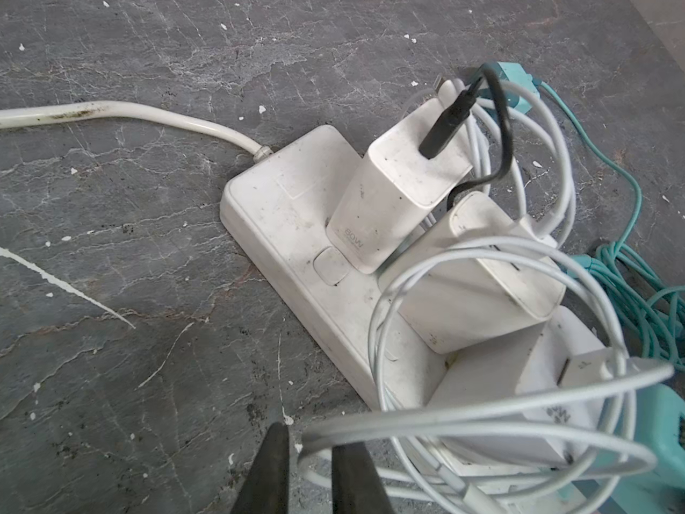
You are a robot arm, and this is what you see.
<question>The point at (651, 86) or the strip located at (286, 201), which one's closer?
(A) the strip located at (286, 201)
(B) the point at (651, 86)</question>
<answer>(A)</answer>
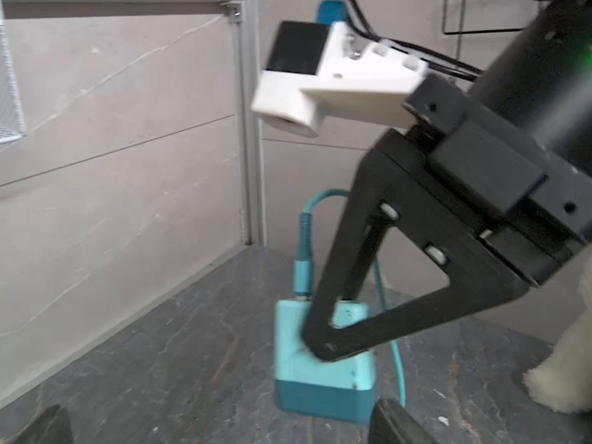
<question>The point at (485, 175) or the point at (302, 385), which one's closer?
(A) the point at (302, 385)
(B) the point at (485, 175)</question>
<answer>(B)</answer>
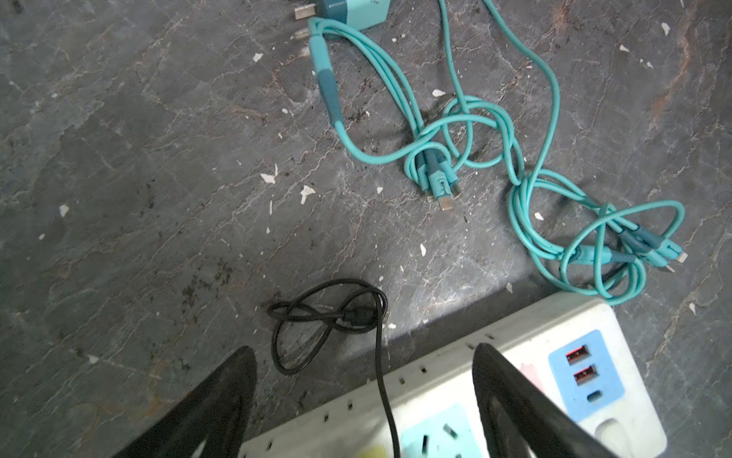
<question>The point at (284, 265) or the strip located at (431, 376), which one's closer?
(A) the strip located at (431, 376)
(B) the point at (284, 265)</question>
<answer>(A)</answer>
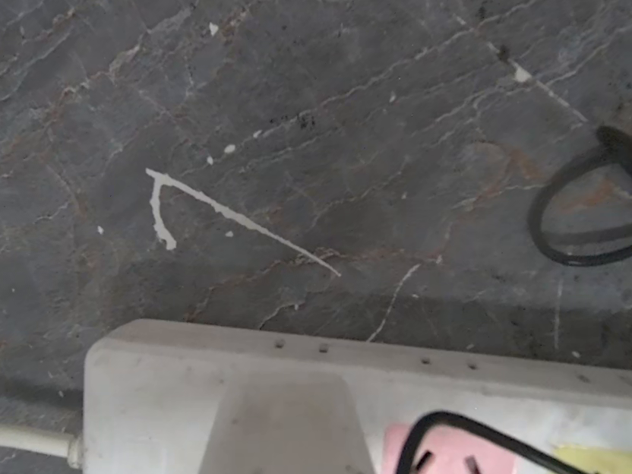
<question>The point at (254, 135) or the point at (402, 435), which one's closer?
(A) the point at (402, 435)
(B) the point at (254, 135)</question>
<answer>(A)</answer>
